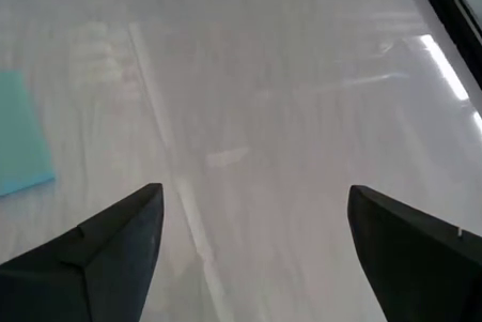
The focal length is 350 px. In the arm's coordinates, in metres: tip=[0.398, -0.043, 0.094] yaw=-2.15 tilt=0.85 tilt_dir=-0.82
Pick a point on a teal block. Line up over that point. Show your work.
Teal block: pixel (12, 150)
Going straight down, the gripper lands at: (193, 251)
Gap right in the picture ≈ -0.098 m
Gap up in the picture ≈ 0.042 m
Picture right, in the arm's axes = (cos(yaw), sin(yaw)) = (cos(-2.15), sin(-2.15)) = (-0.547, -0.837)
Picture up, in the arm's axes = (-sin(yaw), cos(yaw)) = (0.837, -0.547)
Move = gap right × picture right + gap up × picture up = -0.098 × (-0.547, -0.837) + 0.042 × (0.837, -0.547) = (0.089, 0.059) m
Target = tip + move = (0.398, -0.043) + (0.089, 0.059) = (0.487, 0.016) m
Length of the move = √(0.089² + 0.059²) = 0.107 m
Lined up before moving (within 0.02 m)? 0.107 ≥ 0.02, so no
